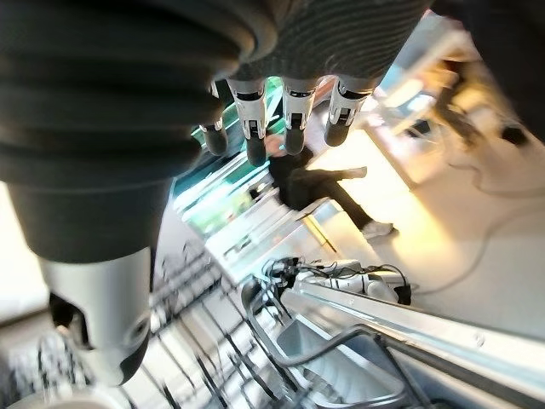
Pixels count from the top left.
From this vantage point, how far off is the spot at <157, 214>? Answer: Roughly 94 mm
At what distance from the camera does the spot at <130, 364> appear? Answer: Roughly 140 mm
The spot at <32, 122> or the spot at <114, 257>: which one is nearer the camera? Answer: The spot at <32, 122>
